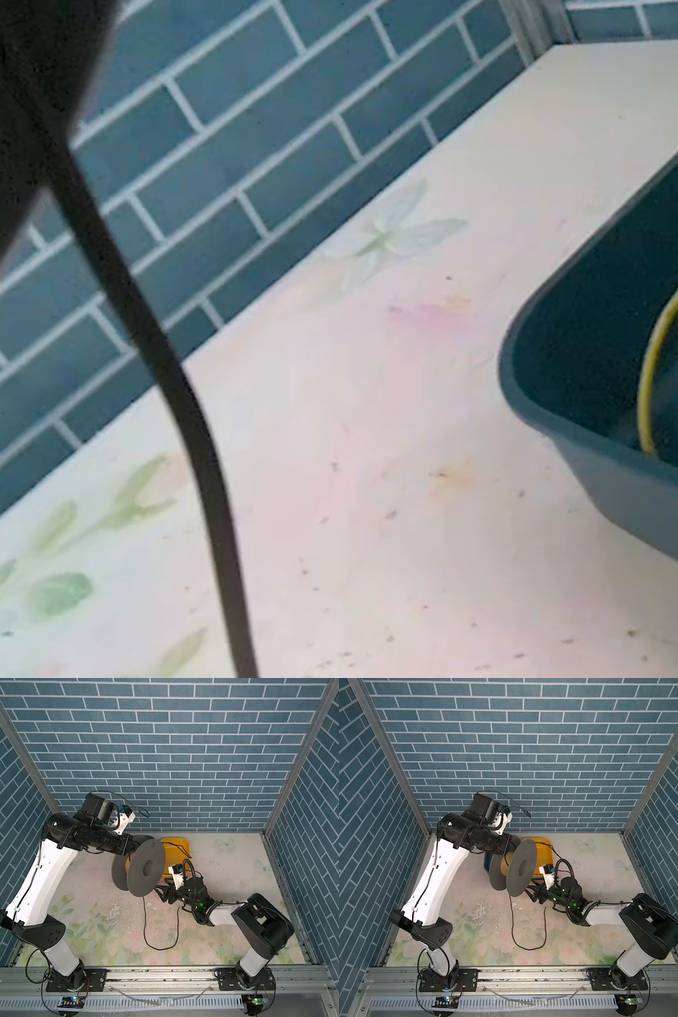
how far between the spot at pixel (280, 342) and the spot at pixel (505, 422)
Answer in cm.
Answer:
21.2 centimetres
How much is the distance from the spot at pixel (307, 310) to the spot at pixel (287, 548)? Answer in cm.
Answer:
20.3 centimetres
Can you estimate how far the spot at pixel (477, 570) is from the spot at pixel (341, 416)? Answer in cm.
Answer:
15.0 centimetres
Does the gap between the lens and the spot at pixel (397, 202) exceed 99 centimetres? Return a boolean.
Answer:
False
